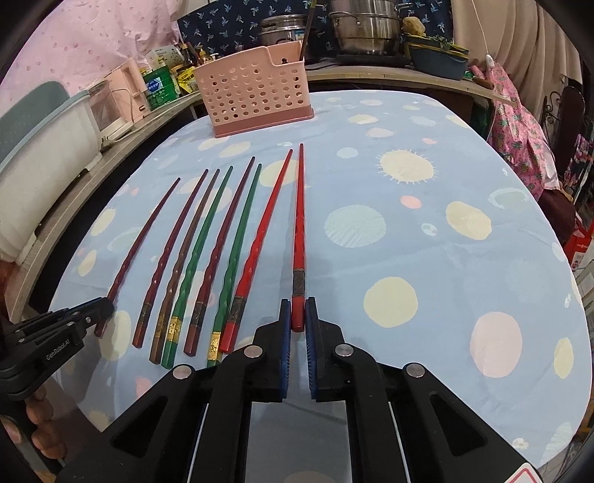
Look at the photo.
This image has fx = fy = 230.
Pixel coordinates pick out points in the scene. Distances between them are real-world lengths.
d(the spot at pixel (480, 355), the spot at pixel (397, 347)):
58 mm.
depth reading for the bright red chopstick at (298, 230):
180 mm.
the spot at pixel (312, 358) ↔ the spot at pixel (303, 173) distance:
197 mm.
